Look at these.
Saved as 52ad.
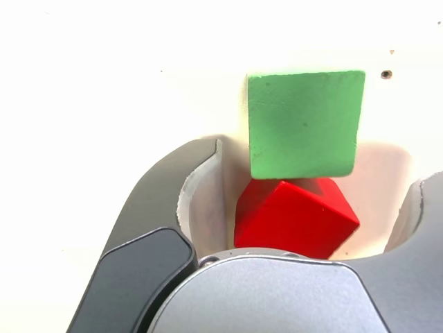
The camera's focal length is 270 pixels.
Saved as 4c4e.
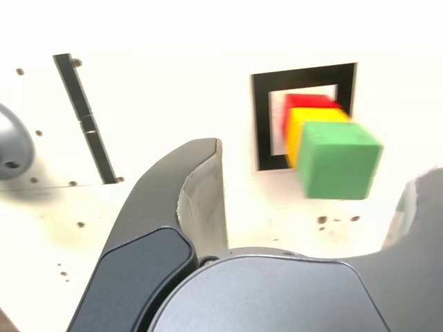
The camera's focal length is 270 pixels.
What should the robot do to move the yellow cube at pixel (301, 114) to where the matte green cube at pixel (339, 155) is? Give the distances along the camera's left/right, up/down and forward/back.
0.9cm right; 3.5cm down; 5.0cm back
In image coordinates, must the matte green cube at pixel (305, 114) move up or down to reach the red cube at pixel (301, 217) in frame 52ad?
Down
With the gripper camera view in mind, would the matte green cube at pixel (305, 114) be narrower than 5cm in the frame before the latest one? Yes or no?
Yes
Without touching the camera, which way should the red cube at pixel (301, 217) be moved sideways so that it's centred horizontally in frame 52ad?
Left
